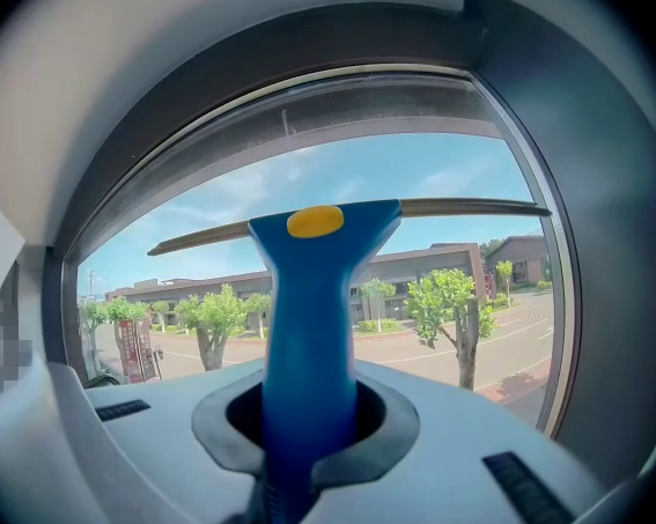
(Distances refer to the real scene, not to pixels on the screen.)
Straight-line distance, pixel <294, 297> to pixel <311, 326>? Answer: About 1.6 cm, straight-line.
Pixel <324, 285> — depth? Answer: The depth is 8.1 cm.
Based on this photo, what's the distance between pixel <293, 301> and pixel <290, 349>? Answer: I'd say 2.1 cm.
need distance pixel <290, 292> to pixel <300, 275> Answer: My estimate is 1.0 cm.
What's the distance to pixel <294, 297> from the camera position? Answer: Approximately 7.7 cm.
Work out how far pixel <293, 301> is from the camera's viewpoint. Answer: The camera is 7.6 cm from pixel <293, 301>.
